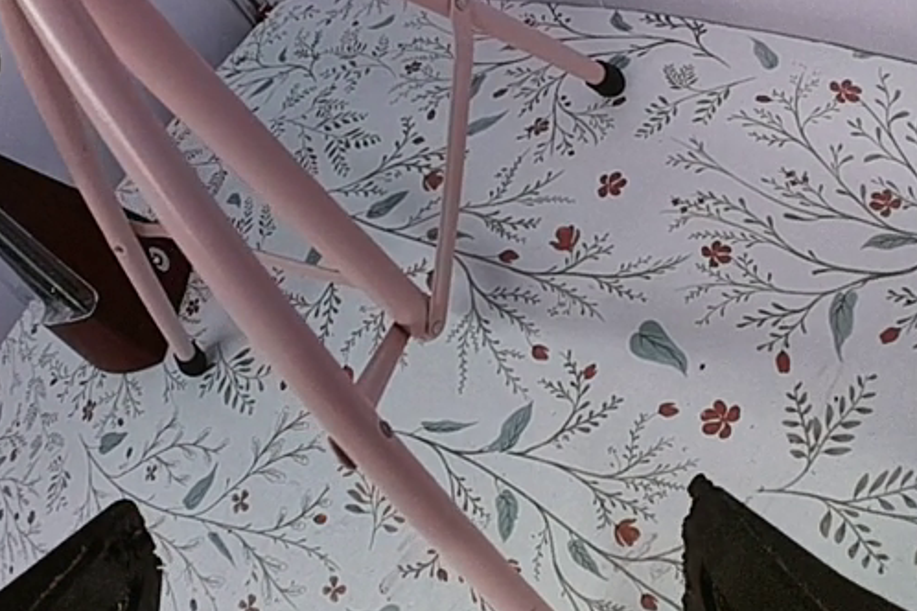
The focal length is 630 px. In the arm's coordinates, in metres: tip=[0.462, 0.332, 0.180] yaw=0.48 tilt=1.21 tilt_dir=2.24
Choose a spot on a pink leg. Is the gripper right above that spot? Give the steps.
Pink leg: pixel (220, 256)
Going straight down, the gripper lands at: (617, 601)
Error right in the image ≈ -0.037 m
Error up in the image ≈ 0.060 m
Image right, in the arm's axes = (cos(yaw), sin(yaw)) = (cos(0.48), sin(0.48)) = (0.887, 0.462)
Image up, in the arm's axes = (-sin(yaw), cos(yaw)) = (-0.462, 0.887)
Move = error right × image right + error up × image up = -0.037 × (0.887, 0.462) + 0.060 × (-0.462, 0.887) = (-0.061, 0.036) m
New position = tip + move = (0.462, 0.332) + (-0.061, 0.036) = (0.401, 0.368) m
Distance to move = √((-0.061)² + 0.036²) = 0.071 m
Lined up (within 0.02 m)? 0.071 ≥ 0.02, so no
